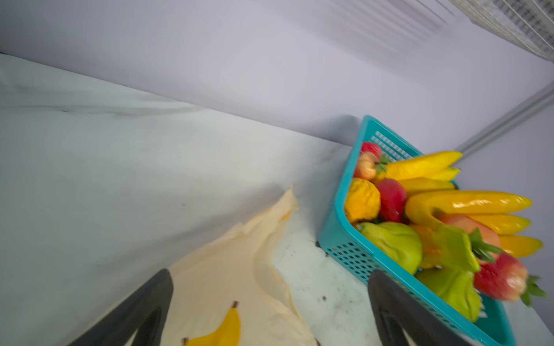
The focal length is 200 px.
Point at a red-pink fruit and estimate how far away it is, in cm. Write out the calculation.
Pixel: (391, 189)
Edges: (381, 201), (406, 198)
Size in the image = sqrt((406 - 381)**2 + (201 - 198)**2) = 25 px
True size ~ 4.0 cm
Distance from the camera = focal length * true size / size in the image = 200 * 4.0 / 25 = 32.0 cm
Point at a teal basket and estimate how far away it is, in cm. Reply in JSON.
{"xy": [343, 243], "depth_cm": 26.9}
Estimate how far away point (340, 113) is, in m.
0.502
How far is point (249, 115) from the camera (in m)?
0.466
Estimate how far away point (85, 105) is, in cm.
30.5
